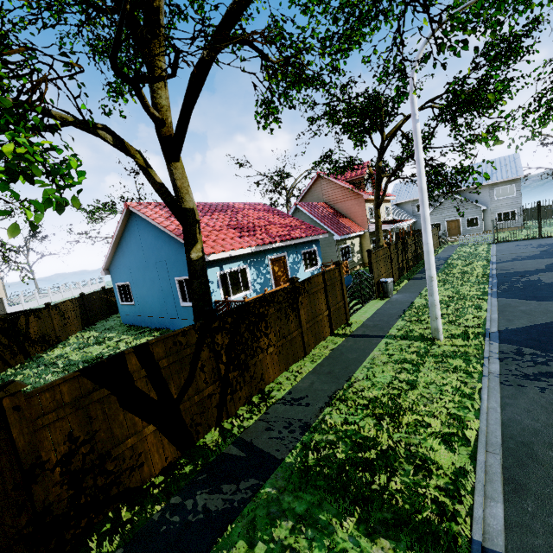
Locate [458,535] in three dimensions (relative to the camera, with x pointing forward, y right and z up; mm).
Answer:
(3512, 2310, -3287)

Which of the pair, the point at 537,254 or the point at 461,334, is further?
the point at 537,254

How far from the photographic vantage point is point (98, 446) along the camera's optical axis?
4387 millimetres

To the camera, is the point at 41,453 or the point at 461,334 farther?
the point at 461,334

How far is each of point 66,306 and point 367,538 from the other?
1996 cm

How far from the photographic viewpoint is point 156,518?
4.32m

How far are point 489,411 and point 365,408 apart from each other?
93.7 inches

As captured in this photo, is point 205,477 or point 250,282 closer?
point 205,477

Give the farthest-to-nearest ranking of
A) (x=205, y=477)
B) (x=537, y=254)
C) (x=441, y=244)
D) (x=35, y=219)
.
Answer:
(x=441, y=244) > (x=537, y=254) > (x=205, y=477) > (x=35, y=219)

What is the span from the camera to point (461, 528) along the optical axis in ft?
11.8

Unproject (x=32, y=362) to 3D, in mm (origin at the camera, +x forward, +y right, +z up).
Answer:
(12797, -11297, -3979)

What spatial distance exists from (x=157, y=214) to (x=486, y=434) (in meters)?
14.3

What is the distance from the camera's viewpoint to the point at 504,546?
10.9 ft

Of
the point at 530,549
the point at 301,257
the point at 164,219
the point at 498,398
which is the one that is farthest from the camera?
the point at 301,257

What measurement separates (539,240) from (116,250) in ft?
113

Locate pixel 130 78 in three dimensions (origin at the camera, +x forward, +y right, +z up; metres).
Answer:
(5.27, -2.78, 3.78)

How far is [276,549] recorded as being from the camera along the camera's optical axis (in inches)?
142

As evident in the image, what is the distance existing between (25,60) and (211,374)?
20.6 feet

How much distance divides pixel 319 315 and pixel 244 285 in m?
4.94

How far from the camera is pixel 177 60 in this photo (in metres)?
4.61

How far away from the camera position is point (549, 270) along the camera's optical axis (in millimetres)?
14859

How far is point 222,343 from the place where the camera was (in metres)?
6.32

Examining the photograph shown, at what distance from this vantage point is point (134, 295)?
16.5 m
